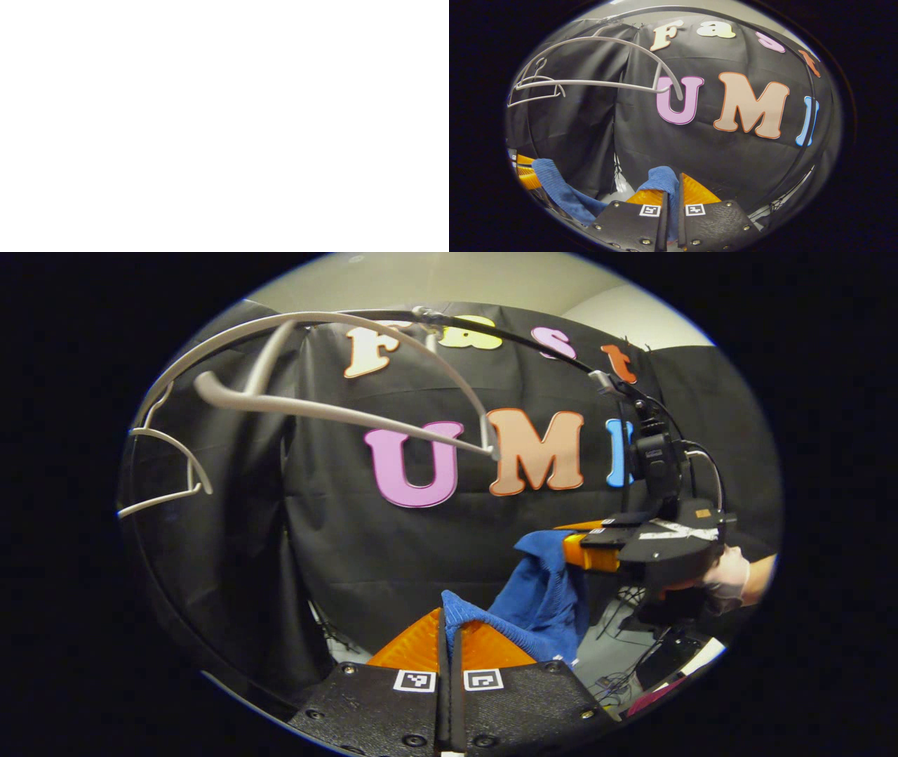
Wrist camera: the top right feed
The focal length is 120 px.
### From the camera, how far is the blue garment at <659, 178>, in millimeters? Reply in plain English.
The distance between the lens and the blue garment at <659, 178> is 111 millimeters.

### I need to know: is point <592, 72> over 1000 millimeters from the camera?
Nope.

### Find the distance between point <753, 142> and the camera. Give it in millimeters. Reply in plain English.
The depth of point <753, 142> is 407 millimeters.

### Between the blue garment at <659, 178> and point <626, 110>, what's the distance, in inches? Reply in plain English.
The straight-line distance between the blue garment at <659, 178> and point <626, 110> is 29.2 inches.

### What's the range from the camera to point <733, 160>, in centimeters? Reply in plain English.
Relative to the camera, point <733, 160> sits at a depth of 45.8 centimeters.

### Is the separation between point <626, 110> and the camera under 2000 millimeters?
Yep.

